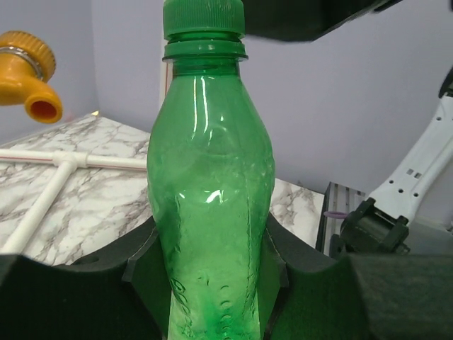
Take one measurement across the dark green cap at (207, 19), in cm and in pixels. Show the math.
Actual span ≈ 2.8 cm
Edge pixels: (163, 19), (244, 19)
Apparent span = 244 - 163 = 81 px
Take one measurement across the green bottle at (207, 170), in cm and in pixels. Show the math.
Actual span ≈ 4.7 cm
Edge pixels: (148, 170), (274, 170)
Apparent span = 274 - 148 = 126 px
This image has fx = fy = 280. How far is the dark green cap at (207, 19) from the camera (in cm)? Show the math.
Distance = focal length * actual span / apparent span = 280 * 2.8 / 81 = 9.7 cm
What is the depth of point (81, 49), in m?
0.75
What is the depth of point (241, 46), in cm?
9.7
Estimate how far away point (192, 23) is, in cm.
8.9
